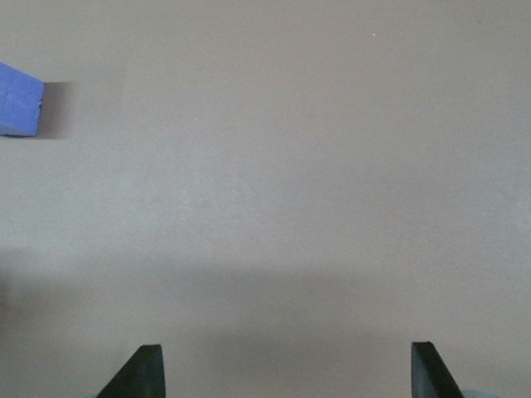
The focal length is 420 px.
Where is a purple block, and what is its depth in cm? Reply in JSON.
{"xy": [3, 97], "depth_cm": 39.2}
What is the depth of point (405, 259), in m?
0.32
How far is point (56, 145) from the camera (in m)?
0.42
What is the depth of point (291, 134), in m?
0.35
